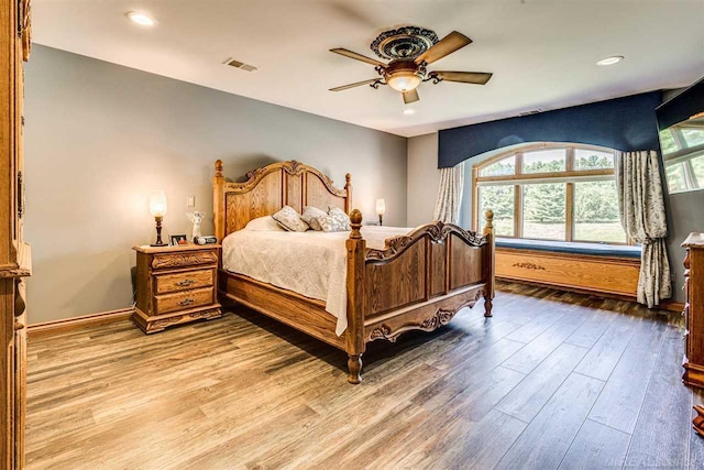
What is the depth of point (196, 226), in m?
3.699
